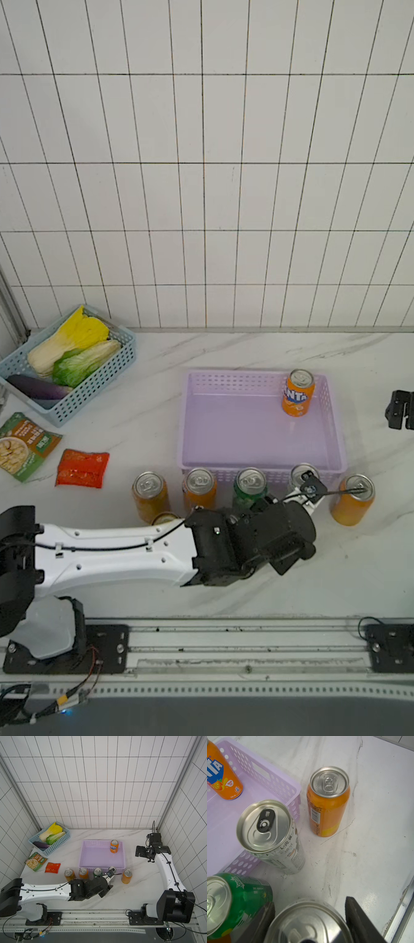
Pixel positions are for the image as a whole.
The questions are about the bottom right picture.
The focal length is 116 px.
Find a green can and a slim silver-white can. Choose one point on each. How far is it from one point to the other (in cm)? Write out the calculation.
Green can: pixel (224, 904), depth ≈ 11.6 cm
Slim silver-white can: pixel (267, 829), depth ≈ 10.3 cm
Gap across the image ≈ 8.4 cm
Depth gap = 11.6 - 10.3 = 1.3 cm
Total distance = sqrt(gap across the image^2 + depth gap^2) = sqrt(8.4^2 + 1.3^2) = 8.5 cm
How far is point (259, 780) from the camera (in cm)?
29.0
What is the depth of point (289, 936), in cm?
6.6
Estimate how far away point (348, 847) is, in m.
0.23
